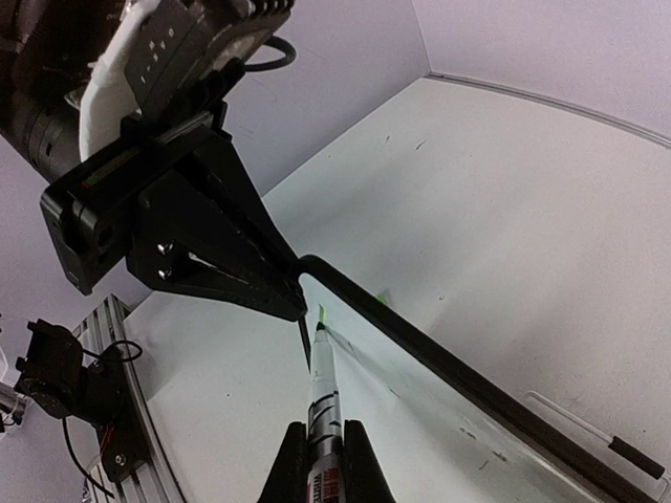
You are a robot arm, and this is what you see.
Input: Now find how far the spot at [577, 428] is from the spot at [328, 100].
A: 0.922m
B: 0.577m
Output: B
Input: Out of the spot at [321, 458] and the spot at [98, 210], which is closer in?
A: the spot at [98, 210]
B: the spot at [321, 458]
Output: B
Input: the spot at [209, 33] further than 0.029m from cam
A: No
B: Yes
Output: B
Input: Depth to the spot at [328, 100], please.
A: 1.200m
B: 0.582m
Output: B
